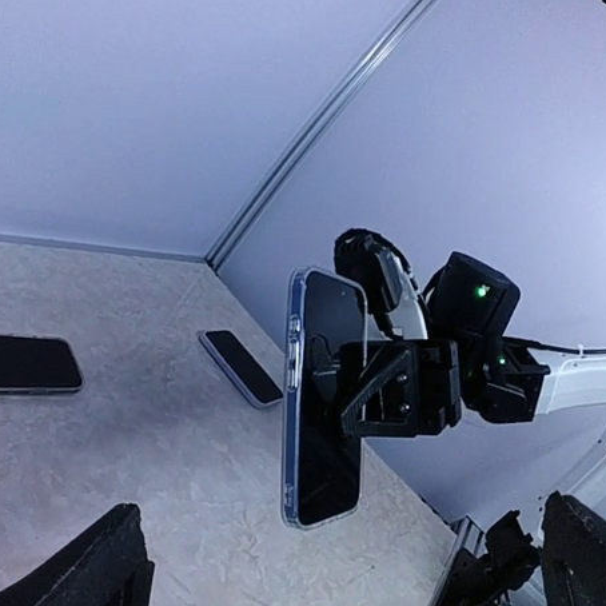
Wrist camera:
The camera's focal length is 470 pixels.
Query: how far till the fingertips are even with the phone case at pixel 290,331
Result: 15.8 cm more.
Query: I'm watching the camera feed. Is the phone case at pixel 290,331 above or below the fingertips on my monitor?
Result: The phone case at pixel 290,331 appears above the fingertips in the frame.
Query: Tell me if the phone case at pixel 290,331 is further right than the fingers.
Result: No.
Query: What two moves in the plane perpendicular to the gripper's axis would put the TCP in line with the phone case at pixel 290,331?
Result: It's 2.6 cm to the left and 4.0 cm down in the gripper's frame.
